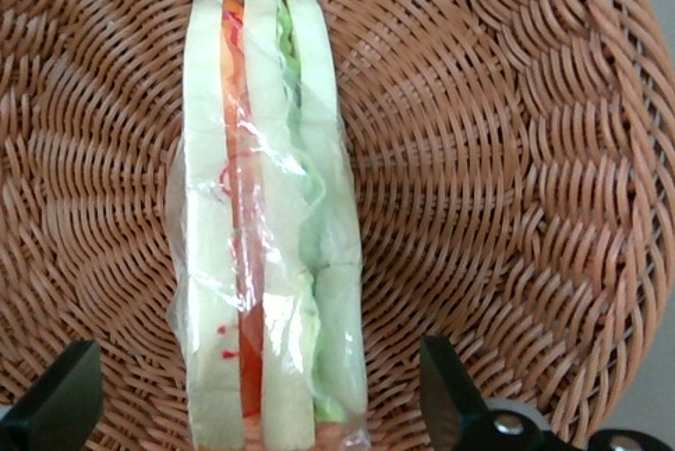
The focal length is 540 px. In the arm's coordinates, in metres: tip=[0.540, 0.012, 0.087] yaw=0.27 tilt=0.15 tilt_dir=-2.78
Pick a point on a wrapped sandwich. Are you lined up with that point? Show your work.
Wrapped sandwich: at (264, 250)
Going straight down, the gripper lands at: (256, 321)
Error right in the picture ≈ 0.005 m
Error up in the picture ≈ 0.027 m
Picture right, in the arm's axes = (cos(yaw), sin(yaw)) = (cos(0.27), sin(0.27)) = (0.964, 0.267)
Picture up, in the arm's axes = (-sin(yaw), cos(yaw)) = (-0.267, 0.964)
Move = error right × picture right + error up × picture up = 0.005 × (0.964, 0.267) + 0.027 × (-0.267, 0.964) = (-0.002, 0.027) m
Goal = tip + move = (0.540, 0.012) + (-0.002, 0.027) = (0.538, 0.039) m
Distance to move = √((-0.002)² + 0.027²) = 0.027 m
Lined up (within 0.02 m)? 0.027 ≥ 0.02, so no
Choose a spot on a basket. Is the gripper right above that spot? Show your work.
Basket: at (515, 124)
Going straight down, the gripper lands at: (256, 321)
Error right in the picture ≈ 0.090 m
Error up in the picture ≈ 0.050 m
Picture right, in the arm's axes = (cos(yaw), sin(yaw)) = (cos(0.27), sin(0.27)) = (0.964, 0.267)
Picture up, in the arm's axes = (-sin(yaw), cos(yaw)) = (-0.267, 0.964)
Move = error right × picture right + error up × picture up = 0.090 × (0.964, 0.267) + 0.050 × (-0.267, 0.964) = (0.073, 0.072) m
Goal = tip + move = (0.540, 0.012) + (0.073, 0.072) = (0.613, 0.084) m
Distance to move = √(0.073² + 0.072²) = 0.103 m
Lined up (within 0.02 m)? 0.103 ≥ 0.02, so no
